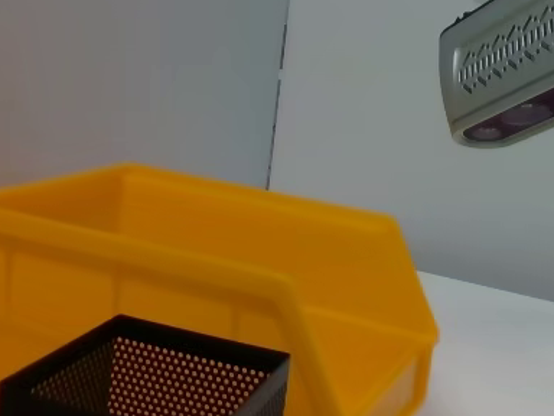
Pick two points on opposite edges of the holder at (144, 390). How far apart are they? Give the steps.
Real size ~ 9.2 cm
Edges: (12, 374), (289, 374)
Size in pixels = 289 - 12 = 277 px
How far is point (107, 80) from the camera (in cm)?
61.8
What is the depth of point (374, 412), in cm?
40.7
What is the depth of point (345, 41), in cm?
87.9
